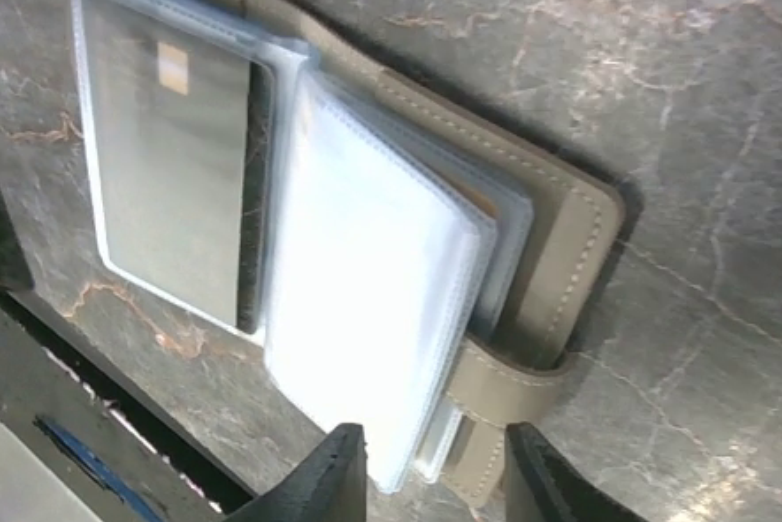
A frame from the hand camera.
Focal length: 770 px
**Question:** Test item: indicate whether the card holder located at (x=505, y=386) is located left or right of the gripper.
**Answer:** The card holder located at (x=505, y=386)? right.

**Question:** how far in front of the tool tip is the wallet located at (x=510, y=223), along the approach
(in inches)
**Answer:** Roughly 1.4 in ahead of the tips.

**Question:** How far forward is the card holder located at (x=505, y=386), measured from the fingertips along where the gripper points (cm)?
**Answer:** It's 1.9 cm.

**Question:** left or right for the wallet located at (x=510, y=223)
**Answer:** From what I can see, right.

